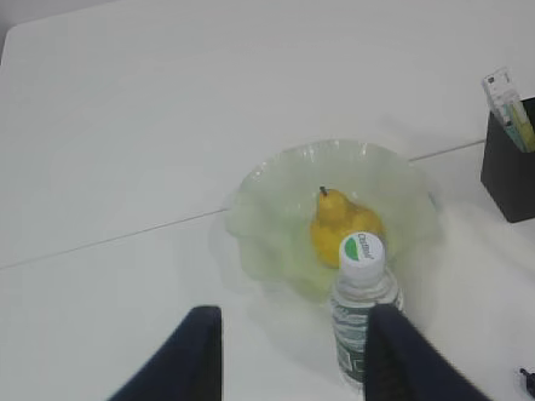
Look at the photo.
1. Along the approach direction, how far must the gripper still advance to reach the bottle near [366, 284]? Round it.
Approximately 27 cm
2. State the lateral offset of the bottle near [366, 284] with respect to the gripper tips. Round it.
6 cm right
